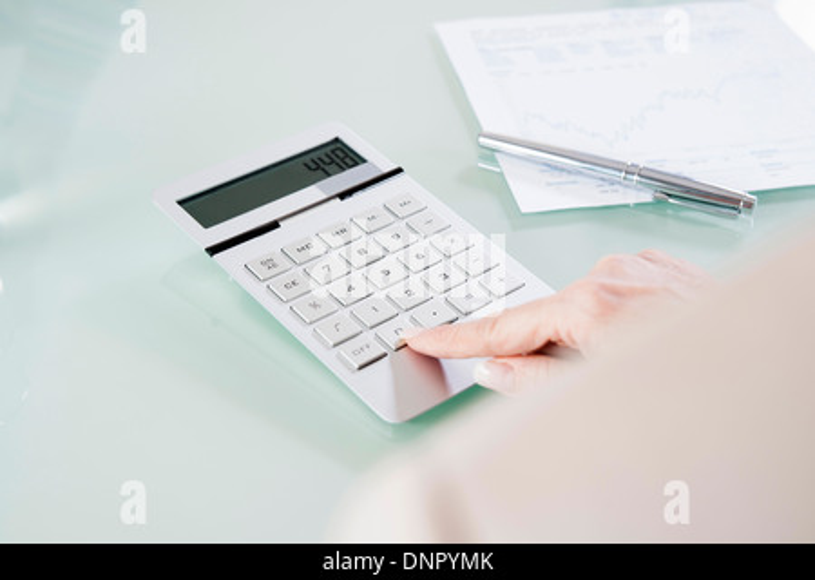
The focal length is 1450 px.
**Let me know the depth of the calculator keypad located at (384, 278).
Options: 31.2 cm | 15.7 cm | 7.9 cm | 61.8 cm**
61.8 cm

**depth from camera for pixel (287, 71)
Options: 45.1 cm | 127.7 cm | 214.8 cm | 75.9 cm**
75.9 cm

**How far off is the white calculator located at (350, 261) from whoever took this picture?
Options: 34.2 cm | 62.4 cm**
62.4 cm

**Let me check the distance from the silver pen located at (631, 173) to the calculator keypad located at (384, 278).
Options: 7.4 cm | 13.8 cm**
13.8 cm

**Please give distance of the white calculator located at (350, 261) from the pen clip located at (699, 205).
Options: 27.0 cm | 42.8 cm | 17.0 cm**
17.0 cm

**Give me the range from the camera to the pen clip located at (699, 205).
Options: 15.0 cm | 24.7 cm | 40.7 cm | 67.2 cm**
67.2 cm

